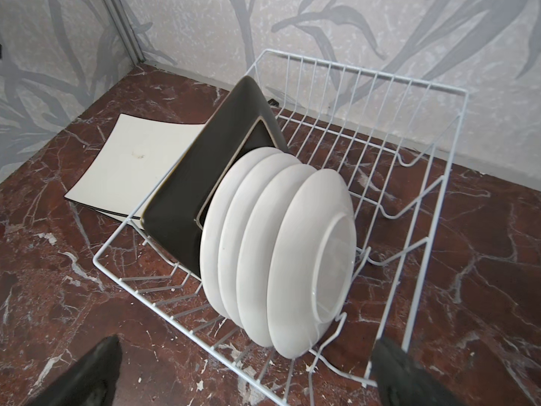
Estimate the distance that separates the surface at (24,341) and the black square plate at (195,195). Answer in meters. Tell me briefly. Approximately 0.380 m.
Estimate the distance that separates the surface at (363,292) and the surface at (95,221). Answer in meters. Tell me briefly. Approximately 0.471 m.
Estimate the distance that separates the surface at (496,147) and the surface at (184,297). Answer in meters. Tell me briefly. Approximately 0.570 m.
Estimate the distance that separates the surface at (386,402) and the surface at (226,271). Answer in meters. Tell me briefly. Approximately 0.165 m.
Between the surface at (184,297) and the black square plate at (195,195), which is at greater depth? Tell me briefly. That would be the surface at (184,297).
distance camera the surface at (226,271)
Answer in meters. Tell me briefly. 0.233 m or so.
